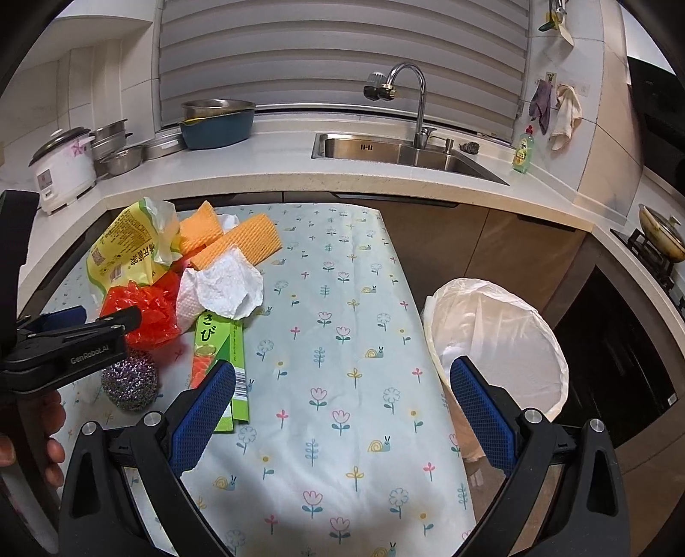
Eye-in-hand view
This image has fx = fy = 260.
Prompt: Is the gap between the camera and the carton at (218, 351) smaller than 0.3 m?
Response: Yes.

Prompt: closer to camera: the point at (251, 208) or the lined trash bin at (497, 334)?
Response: The lined trash bin at (497, 334).

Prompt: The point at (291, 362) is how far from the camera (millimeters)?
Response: 256 mm.

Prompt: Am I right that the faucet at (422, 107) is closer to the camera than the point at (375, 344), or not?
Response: No.

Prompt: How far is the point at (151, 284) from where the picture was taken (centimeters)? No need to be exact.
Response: 24 cm.

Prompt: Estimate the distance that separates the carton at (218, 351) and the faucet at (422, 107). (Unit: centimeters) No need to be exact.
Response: 99 cm.

